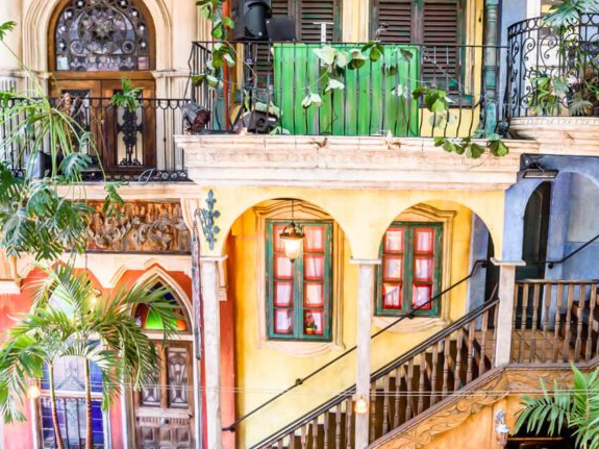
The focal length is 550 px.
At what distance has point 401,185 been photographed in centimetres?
655

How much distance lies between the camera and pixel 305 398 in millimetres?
9096

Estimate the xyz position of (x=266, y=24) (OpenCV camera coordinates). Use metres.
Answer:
(-0.39, -2.41, 6.51)

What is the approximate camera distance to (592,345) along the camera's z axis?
670cm

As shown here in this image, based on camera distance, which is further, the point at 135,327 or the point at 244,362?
the point at 244,362

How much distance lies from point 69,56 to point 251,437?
22.3 feet

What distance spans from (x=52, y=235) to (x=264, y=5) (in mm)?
3793

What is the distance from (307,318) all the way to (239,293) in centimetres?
119

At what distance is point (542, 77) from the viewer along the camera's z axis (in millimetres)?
6119

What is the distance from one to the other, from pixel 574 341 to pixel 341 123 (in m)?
4.41

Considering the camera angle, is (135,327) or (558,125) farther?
(135,327)

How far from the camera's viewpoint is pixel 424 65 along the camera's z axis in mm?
8191

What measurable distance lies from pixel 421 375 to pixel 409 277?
1.96m

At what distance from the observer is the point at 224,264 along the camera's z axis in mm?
8645

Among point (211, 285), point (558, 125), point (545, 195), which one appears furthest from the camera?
point (545, 195)

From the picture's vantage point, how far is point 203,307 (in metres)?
7.43

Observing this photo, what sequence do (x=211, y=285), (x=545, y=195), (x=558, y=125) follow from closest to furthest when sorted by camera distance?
(x=558, y=125), (x=211, y=285), (x=545, y=195)

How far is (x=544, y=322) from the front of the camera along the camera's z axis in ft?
21.9

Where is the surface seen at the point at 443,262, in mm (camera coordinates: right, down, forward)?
(2345, 604, 8702)

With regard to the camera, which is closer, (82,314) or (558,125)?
(558,125)

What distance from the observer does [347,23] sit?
27.3ft

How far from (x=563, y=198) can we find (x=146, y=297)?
20.7 feet

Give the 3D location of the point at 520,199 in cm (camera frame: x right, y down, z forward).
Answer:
(273, -31, 648)
